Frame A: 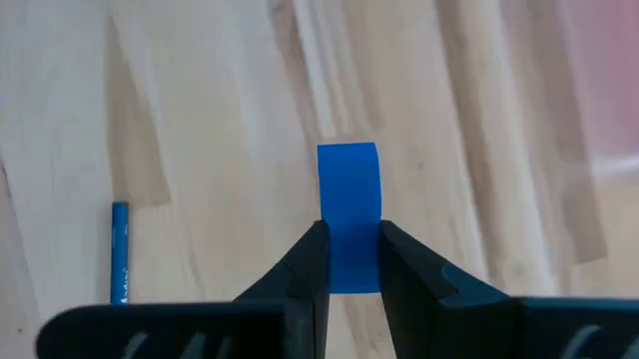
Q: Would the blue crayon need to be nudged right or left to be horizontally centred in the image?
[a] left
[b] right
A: b
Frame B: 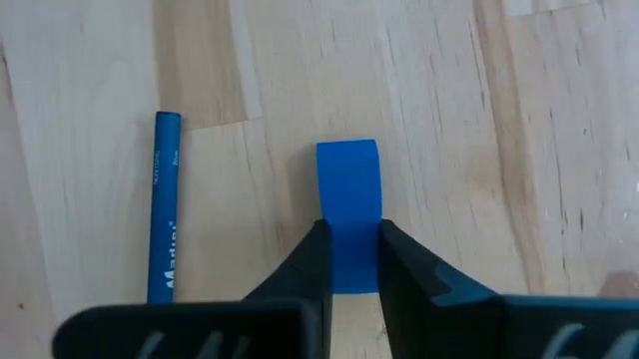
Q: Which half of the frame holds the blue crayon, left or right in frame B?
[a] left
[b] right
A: a
